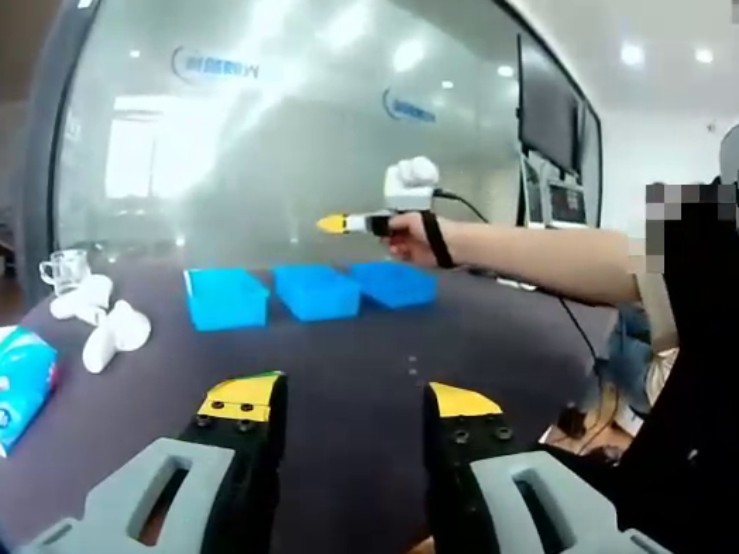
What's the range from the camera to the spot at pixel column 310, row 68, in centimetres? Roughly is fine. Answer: Around 67 centimetres.
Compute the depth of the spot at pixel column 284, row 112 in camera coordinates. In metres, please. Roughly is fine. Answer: 0.67 metres, roughly.
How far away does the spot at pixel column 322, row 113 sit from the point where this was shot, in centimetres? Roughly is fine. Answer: That's 73 centimetres.
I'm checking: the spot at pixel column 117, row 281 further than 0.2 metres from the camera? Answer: yes
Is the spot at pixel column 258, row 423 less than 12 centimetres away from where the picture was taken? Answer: yes
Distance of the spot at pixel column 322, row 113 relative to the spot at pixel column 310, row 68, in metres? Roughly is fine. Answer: Best guess: 0.14 metres.
